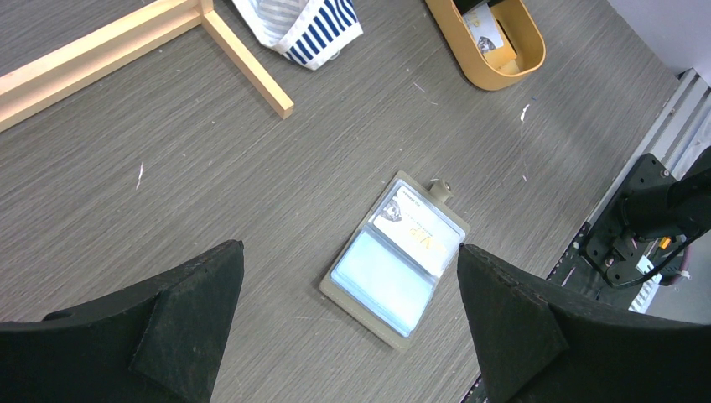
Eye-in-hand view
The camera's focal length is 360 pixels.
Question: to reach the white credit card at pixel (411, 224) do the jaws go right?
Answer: yes

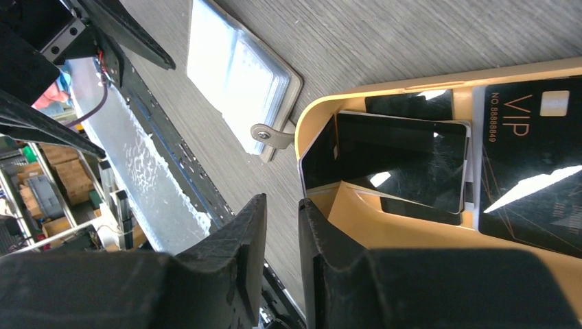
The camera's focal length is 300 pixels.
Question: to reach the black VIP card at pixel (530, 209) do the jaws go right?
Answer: yes

